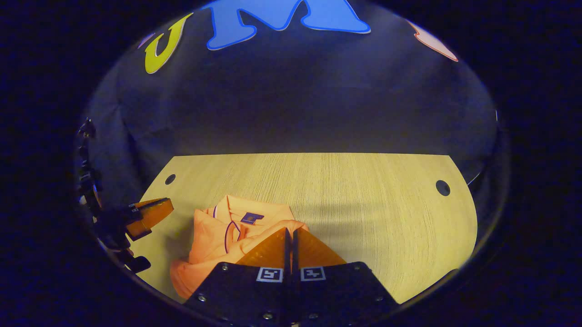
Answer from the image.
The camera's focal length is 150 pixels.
(1) Pick the nearer of the orange shirt at x=218, y=231 and point x=398, y=168. Tell me briefly.
Solution: The nearer one is the orange shirt at x=218, y=231.
(2) Distance between point x=410, y=206 and the orange shirt at x=218, y=231 please
Round it. Tell me briefly.
Solution: Roughly 16 inches.
(3) What's the distance from my viewpoint to point x=237, y=146? Round it. Tell me briefly.
Solution: Close to 17 inches.
(4) Camera-to-point x=357, y=64 range? Round it. Tell me briefly.
Solution: Its depth is about 8 inches.
(5) Depth estimate for point x=410, y=206, please. Round it. Tell me briefly.
Solution: 8 inches.
